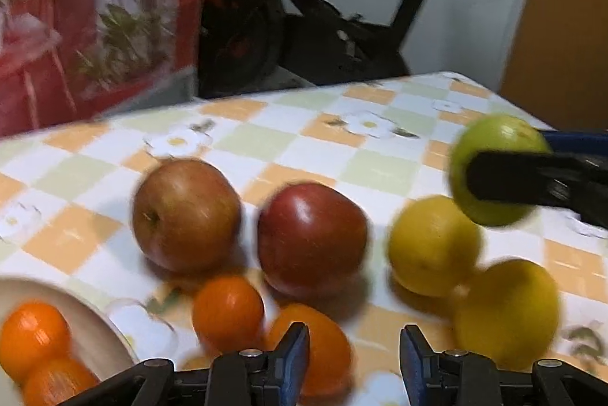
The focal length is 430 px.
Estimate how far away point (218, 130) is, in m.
0.362
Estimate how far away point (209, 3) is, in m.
1.146
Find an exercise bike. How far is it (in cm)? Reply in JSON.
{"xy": [247, 30], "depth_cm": 118.5}
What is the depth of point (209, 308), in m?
0.176
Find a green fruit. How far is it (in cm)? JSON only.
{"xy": [494, 132], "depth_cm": 15.7}
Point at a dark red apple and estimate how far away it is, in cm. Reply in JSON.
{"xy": [311, 231], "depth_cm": 20.0}
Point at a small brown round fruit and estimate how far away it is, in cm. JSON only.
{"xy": [187, 210], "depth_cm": 20.3}
